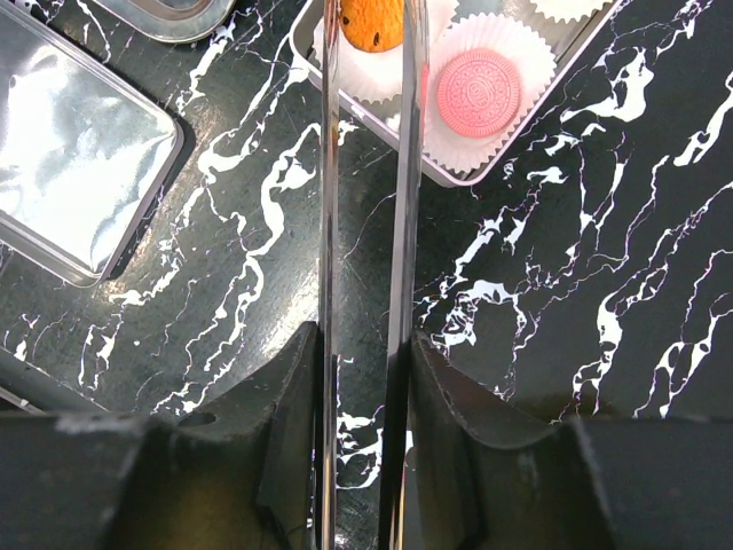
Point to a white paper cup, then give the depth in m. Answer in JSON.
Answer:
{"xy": [523, 52], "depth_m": 0.234}

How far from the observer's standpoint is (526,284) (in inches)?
10.99

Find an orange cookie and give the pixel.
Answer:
[370, 21]

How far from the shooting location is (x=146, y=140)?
0.263 meters

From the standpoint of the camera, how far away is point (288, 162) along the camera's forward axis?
26.6cm

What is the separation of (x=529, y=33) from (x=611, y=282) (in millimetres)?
153

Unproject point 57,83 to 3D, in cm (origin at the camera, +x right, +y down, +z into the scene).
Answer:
(-18.2, -11.4, 25.7)

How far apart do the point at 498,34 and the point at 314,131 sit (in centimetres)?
11.3

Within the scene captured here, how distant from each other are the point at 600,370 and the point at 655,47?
0.195m

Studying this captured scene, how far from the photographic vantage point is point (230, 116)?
0.262 meters

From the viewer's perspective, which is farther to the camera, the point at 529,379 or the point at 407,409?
the point at 529,379

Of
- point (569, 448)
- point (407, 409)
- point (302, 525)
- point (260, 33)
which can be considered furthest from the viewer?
point (260, 33)

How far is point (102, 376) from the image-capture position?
0.294 metres

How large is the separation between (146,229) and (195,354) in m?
0.084

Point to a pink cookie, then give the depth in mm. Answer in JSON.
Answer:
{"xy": [480, 93], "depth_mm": 246}

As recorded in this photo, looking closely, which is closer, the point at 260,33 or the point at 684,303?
the point at 260,33

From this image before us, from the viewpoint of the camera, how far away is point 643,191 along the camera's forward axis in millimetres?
268

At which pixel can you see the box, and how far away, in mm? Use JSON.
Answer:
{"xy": [447, 175], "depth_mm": 219}

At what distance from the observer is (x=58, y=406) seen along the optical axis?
299mm

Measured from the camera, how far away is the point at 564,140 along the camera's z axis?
26.3cm

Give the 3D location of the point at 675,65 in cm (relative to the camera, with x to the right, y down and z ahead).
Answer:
(17.4, -12.3, 25.4)
